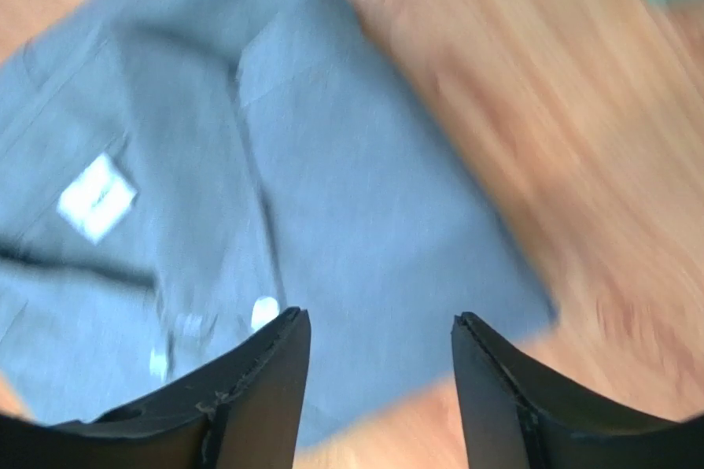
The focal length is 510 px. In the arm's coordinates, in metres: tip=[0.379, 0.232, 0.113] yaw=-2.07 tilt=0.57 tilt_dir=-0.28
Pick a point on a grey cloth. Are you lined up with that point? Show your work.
Grey cloth: at (311, 205)
Where the gripper would land: (405, 247)
Offset right in the picture ≈ -0.040 m
Offset up in the picture ≈ 0.018 m
Picture right, in the arm's axes = (cos(yaw), sin(yaw)) = (cos(-2.07), sin(-2.07)) = (-0.479, -0.878)
Picture up, in the arm's axes = (-sin(yaw), cos(yaw)) = (0.878, -0.479)
Move = offset right × picture right + offset up × picture up = -0.040 × (-0.479, -0.878) + 0.018 × (0.878, -0.479) = (0.035, 0.026) m
New position = tip + move = (0.379, 0.232) + (0.035, 0.026) = (0.414, 0.258) m
Distance to move = √(0.035² + 0.026²) = 0.044 m
Lined up (within 0.02 m)? 0.044 ≥ 0.02, so no
